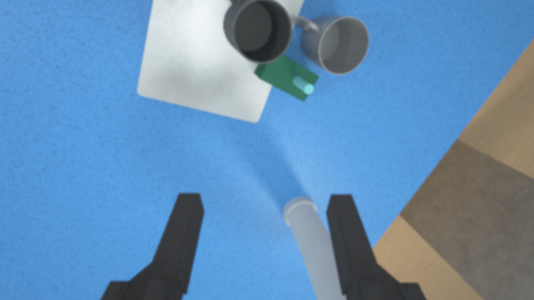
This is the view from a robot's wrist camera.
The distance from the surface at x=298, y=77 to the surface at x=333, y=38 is 12.0 cm.
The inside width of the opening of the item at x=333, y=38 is 8.8 cm.
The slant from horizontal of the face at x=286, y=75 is 1 deg.
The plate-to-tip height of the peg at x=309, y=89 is 5.4 cm.
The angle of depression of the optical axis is 56 deg.
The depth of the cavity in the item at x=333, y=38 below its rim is 8.7 cm.
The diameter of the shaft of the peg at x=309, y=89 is 1.7 cm.
